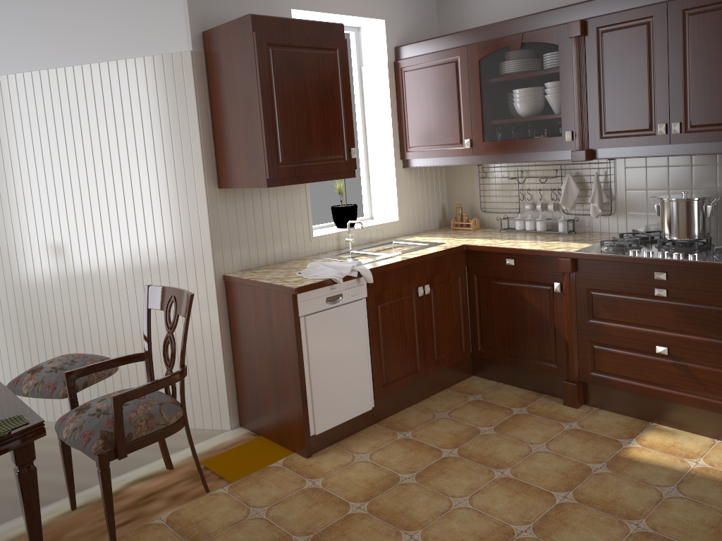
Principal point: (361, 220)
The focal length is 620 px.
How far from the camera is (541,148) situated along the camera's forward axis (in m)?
3.31

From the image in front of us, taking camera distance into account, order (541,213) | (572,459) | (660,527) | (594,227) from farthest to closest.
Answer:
(541,213) > (594,227) > (572,459) > (660,527)

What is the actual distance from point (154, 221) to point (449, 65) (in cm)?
190

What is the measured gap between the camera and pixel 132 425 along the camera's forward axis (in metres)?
2.06

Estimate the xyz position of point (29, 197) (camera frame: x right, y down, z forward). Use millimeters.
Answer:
(-1810, -126, 3401)

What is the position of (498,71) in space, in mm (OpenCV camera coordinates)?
(761, -825, 3443)

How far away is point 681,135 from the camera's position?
2790 mm

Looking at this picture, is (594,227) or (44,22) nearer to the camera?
(44,22)

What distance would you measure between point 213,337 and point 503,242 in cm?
167

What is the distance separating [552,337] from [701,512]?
1.14 meters

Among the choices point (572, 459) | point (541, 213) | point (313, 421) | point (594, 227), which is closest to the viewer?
point (572, 459)

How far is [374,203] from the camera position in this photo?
4216 mm

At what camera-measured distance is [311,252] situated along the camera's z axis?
360 cm

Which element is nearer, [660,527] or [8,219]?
[660,527]

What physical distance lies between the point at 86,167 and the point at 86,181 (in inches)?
2.9

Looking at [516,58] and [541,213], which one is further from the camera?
[541,213]

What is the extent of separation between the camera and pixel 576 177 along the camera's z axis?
3.68m

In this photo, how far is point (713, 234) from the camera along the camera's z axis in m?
3.17

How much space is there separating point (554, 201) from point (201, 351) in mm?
2236

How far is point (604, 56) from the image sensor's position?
118 inches

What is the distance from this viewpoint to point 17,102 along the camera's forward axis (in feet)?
11.0

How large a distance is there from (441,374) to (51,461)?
2.06 m

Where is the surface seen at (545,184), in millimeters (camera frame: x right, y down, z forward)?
(1135, -225, 3837)
